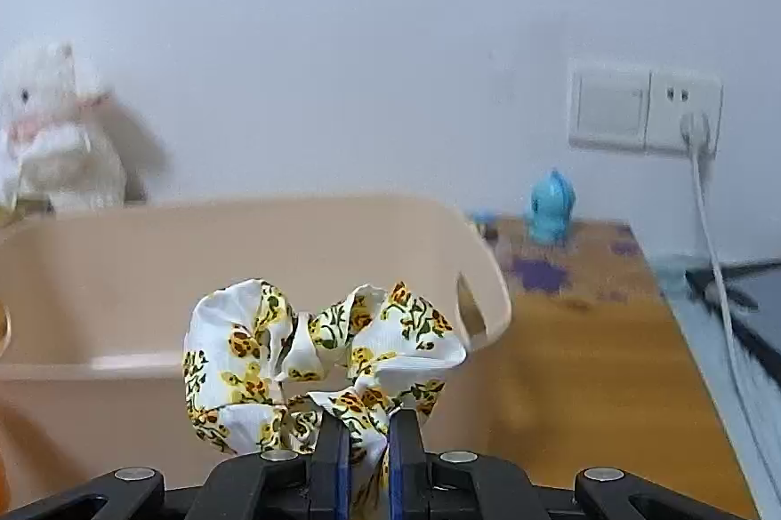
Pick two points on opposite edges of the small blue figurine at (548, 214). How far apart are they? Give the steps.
True span ≈ 7.6 cm
Opposite edges: (542, 243), (559, 170)
Apparent span = √((559 - 542)² + (243 - 170)²) = 75 px
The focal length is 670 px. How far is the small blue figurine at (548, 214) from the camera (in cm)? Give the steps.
Distance from the camera = focal length × true span / apparent span = 670 × 7.6 / 75 = 67.9 cm
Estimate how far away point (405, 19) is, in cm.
66.0
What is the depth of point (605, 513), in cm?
7.9
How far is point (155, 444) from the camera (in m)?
0.262
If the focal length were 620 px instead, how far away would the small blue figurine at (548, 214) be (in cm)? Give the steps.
Distance from the camera = focal length × true span / apparent span = 620 × 7.6 / 75 = 62.8 cm
